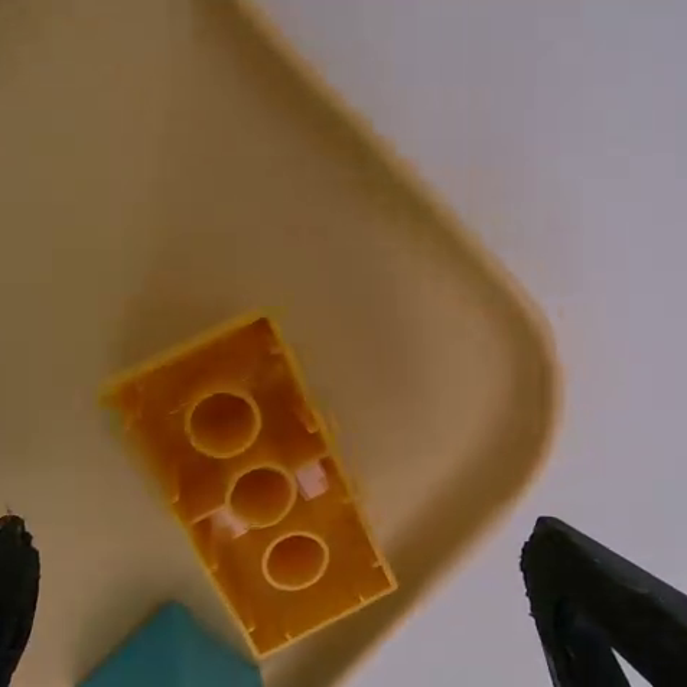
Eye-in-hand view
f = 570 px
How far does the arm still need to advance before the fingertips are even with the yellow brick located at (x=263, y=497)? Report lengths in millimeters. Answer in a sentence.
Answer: Looking down the gripper's axis, the fingertips are behind the yellow brick located at (x=263, y=497) by 12 millimeters.
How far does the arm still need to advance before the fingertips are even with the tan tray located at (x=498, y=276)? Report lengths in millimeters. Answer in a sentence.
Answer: Looking down the gripper's axis, the fingertips are behind the tan tray located at (x=498, y=276) by 46 millimeters.
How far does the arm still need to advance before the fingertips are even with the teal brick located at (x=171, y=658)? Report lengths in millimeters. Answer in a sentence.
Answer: Looking down the gripper's axis, the fingertips are behind the teal brick located at (x=171, y=658) by 9 millimeters.
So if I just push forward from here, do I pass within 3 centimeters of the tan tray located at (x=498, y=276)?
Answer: No.
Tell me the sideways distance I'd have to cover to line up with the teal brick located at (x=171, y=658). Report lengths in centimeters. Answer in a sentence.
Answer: Laterally, the teal brick located at (x=171, y=658) lies away from the gripper tips by 2.2 centimeters left.
